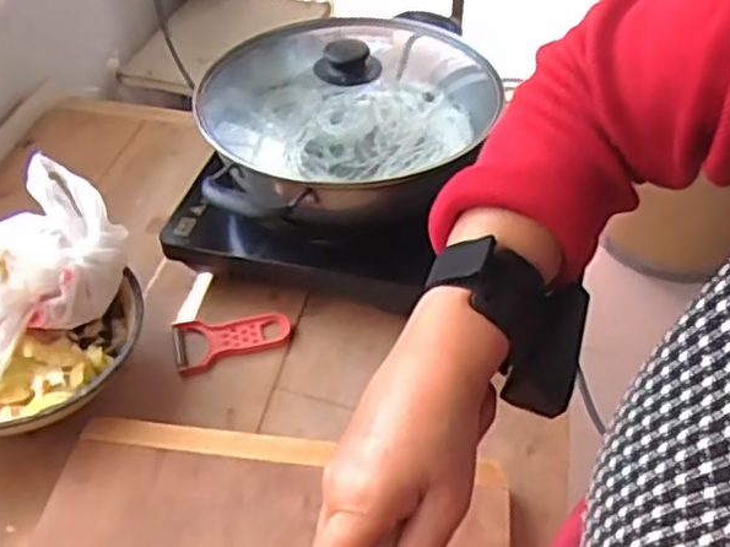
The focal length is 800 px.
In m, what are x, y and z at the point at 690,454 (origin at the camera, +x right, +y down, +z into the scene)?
(0.095, 0.053, 0.236)

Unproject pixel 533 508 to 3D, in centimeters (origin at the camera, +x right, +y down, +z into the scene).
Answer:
(12.2, 17.0, 58.1)

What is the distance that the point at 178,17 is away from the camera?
1.20 meters

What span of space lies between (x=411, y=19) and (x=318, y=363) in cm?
36.5

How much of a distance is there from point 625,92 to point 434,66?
0.53 meters

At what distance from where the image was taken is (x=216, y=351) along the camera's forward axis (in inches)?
26.51

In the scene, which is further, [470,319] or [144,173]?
[144,173]

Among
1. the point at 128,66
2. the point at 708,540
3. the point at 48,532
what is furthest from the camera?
the point at 128,66

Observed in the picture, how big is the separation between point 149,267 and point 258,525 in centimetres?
32.6

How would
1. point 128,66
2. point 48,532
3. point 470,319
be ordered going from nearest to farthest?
point 470,319, point 48,532, point 128,66

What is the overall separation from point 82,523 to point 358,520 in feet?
0.86

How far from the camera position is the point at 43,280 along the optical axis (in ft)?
1.89

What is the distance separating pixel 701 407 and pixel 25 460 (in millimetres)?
513

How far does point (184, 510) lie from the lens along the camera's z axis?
53.2cm

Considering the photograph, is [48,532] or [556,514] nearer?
[48,532]

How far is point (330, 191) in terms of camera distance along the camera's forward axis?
0.63m

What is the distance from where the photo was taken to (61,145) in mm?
887

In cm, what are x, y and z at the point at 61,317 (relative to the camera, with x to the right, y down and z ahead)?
(-22.6, 3.3, 58.9)

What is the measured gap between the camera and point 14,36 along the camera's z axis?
1.06 meters

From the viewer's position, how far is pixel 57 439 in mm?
598

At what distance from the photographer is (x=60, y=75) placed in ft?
3.79

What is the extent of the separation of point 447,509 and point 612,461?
100mm

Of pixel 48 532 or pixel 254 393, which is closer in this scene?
pixel 48 532
